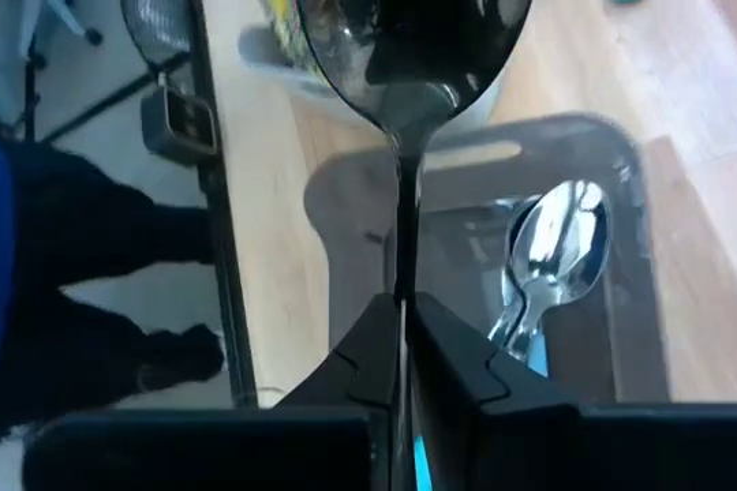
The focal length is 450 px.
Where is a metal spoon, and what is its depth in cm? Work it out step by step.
Position in the image: (564, 237)
Endpoints: (513, 249), (590, 288)
Size in pixels = √((590 − 513)² + (288 − 249)²) = 86 px
Actual size ≈ 4.2 cm
Distance from the camera = focal length × actual size ÷ size in pixels = 450 × 4.2 ÷ 86 = 22.0 cm
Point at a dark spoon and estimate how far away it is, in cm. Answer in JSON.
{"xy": [412, 55], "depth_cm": 8.8}
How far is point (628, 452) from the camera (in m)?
0.04
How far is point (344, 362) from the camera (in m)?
0.07
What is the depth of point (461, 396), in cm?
6.7
